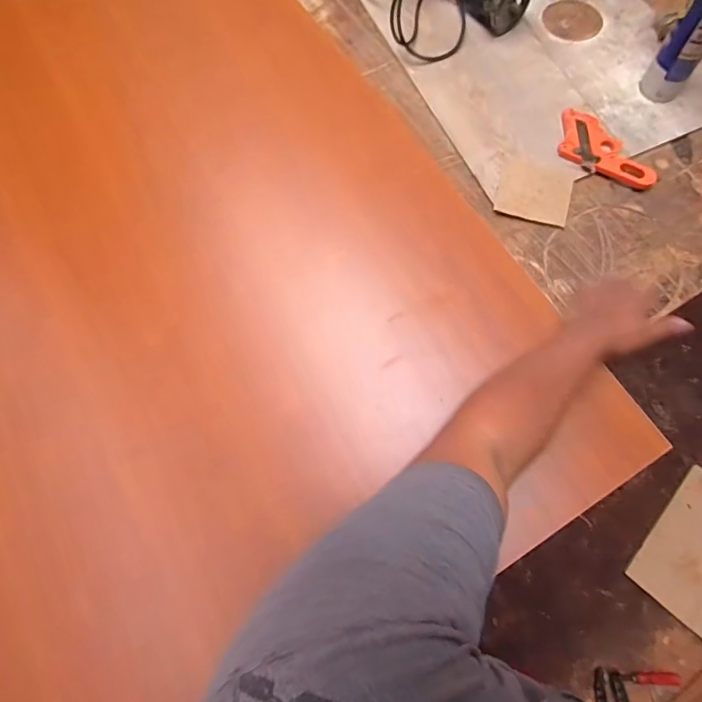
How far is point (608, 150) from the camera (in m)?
0.71
